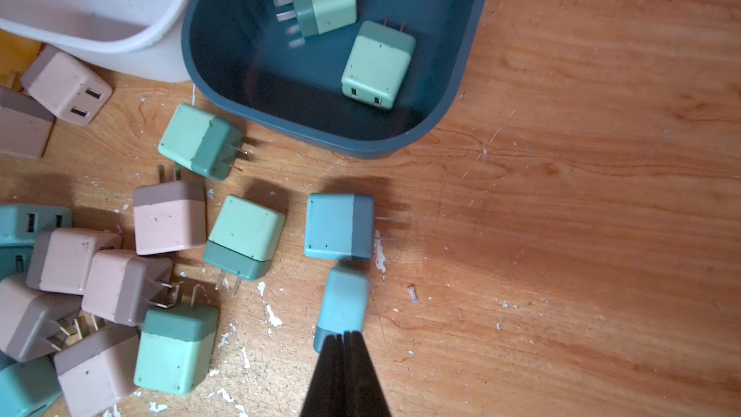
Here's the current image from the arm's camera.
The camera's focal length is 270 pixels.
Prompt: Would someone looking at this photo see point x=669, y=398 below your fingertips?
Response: Yep

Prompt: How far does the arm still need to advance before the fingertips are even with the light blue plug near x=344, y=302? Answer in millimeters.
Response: 60 millimeters

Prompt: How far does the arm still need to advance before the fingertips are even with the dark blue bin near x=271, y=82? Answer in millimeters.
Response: 173 millimeters

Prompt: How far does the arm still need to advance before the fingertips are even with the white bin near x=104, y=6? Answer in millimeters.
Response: 227 millimeters

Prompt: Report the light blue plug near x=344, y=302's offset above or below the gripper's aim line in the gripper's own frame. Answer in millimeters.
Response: Down by 44 millimeters

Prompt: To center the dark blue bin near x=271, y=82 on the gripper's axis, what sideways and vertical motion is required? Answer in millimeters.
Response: Left by 60 millimeters, up by 63 millimeters

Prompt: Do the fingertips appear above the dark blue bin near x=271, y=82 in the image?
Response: Nope

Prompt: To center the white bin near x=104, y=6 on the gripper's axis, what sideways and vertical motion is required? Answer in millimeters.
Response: Left by 219 millimeters, up by 118 millimeters

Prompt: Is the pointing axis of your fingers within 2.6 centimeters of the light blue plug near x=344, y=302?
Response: Nope

